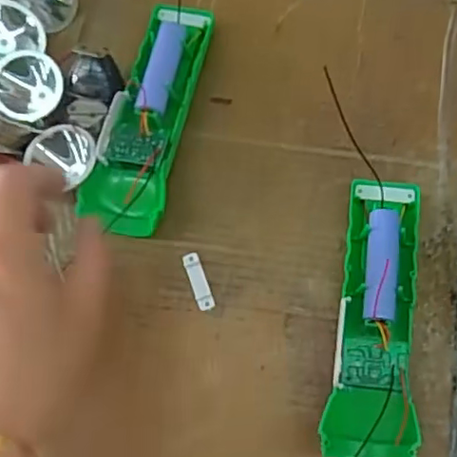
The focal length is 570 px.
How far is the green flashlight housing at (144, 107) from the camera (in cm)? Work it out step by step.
Edge pixels: (175, 6), (112, 234)
True size ≈ 14.8 cm
Apparent size = √((175 − 112)² + (234 − 6)²) = 237 px
Distance from the camera = focal length × true size ÷ apparent size = 570 × 14.8 ÷ 237 = 35.6 cm
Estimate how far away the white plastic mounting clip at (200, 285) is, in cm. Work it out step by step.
Edge pixels: (188, 253), (208, 311)
True size ≈ 3.7 cm
Apparent size = √((208 − 188)² + (311 − 253)²) = 61 px
Distance from the camera = focal length × true size ÷ apparent size = 570 × 3.7 ÷ 61 = 34.6 cm
